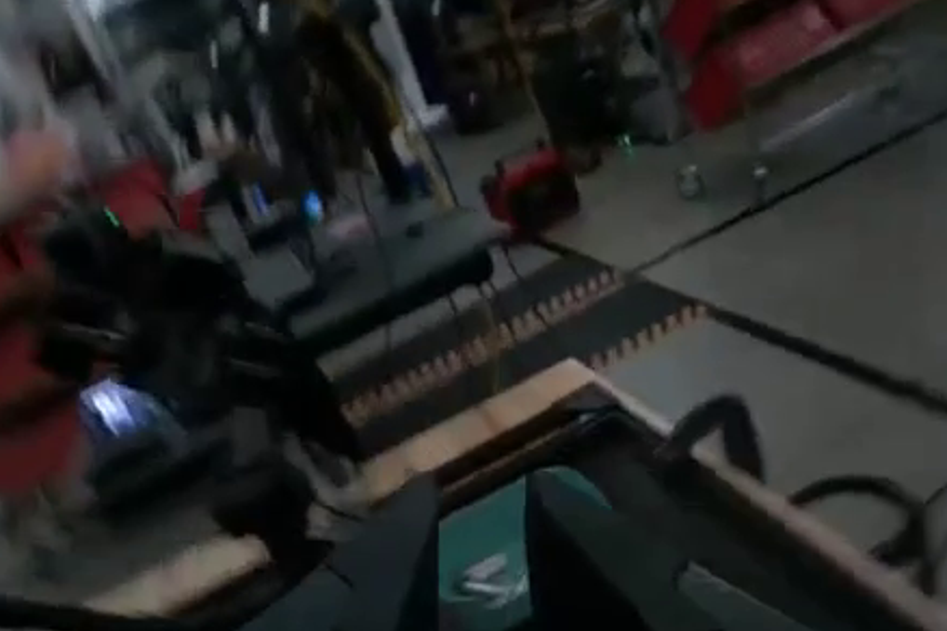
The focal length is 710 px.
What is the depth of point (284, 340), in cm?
57.9
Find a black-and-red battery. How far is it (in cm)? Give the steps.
Position in the image: (530, 193)
Endpoints: (515, 156), (546, 229)
Apparent size = √((546 − 515)² + (229 − 156)²) = 79 px
Real size ≈ 42.3 cm
Distance from the camera = focal length × real size ÷ apparent size = 710 × 42.3 ÷ 79 = 380.2 cm
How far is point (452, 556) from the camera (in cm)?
64.4
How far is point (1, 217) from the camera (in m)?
2.20
